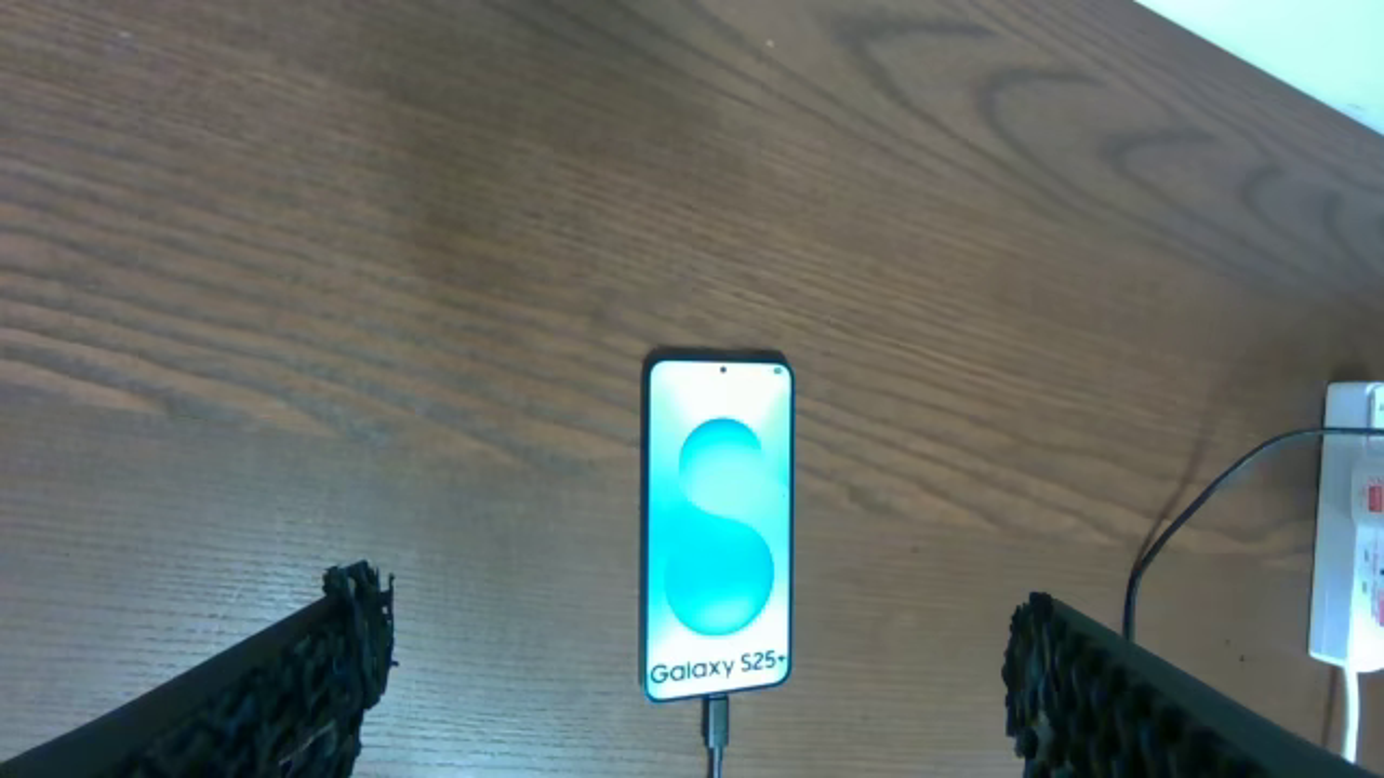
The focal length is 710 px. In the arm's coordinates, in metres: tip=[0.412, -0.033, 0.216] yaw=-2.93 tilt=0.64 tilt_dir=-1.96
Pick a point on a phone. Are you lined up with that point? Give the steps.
Phone: at (719, 392)
Where the gripper would land if lowered vertically: (493, 495)
Error right in the image ≈ 0.100 m
Error up in the image ≈ 0.047 m
Image right, in the arm's axes = (cos(yaw), sin(yaw)) = (cos(-2.93), sin(-2.93)) = (-0.978, -0.210)
Image up, in the arm's axes = (-sin(yaw), cos(yaw)) = (0.210, -0.978)
Move = error right · image right + error up · image up = 0.100 · (-0.978, -0.210) + 0.047 · (0.210, -0.978) = (-0.088, -0.067) m
Target = tip + move = (0.412, -0.033) + (-0.088, -0.067) = (0.324, -0.100) m
Length of the move = √((-0.088)² + (-0.067)²) = 0.111 m
Lined up (within 0.02 m)? 0.111 ≥ 0.02, so no
